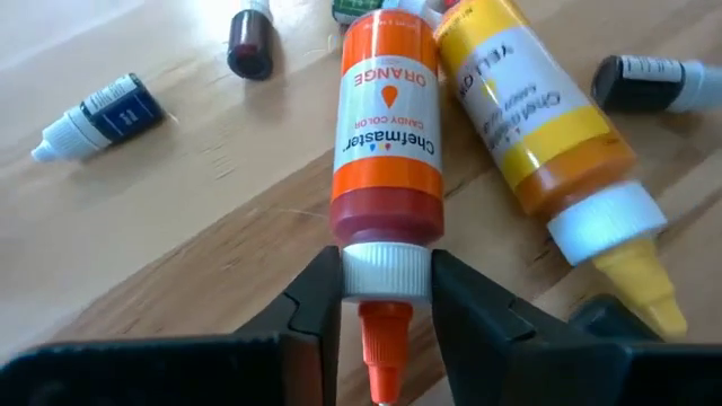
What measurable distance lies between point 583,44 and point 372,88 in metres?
0.112

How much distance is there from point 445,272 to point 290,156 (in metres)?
0.082

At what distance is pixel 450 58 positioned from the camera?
13.0 centimetres

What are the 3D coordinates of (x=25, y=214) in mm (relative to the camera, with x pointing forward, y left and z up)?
(140, 131, -3)

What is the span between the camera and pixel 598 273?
121mm

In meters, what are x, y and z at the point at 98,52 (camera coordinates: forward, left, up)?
(0.173, 0.127, 0.074)

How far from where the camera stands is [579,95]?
110 mm

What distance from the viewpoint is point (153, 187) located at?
0.465 ft

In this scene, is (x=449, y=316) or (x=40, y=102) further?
(x=40, y=102)

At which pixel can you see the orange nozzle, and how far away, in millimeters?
[386, 338], 95 millimeters

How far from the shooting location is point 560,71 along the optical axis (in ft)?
0.375

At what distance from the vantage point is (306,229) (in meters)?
0.132

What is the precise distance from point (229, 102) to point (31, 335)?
10.9 centimetres

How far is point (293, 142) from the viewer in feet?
0.483

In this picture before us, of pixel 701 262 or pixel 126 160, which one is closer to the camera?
pixel 701 262

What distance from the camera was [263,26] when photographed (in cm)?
15.4

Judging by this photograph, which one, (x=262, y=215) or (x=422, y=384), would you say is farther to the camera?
(x=262, y=215)

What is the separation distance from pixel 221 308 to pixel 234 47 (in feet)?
0.335
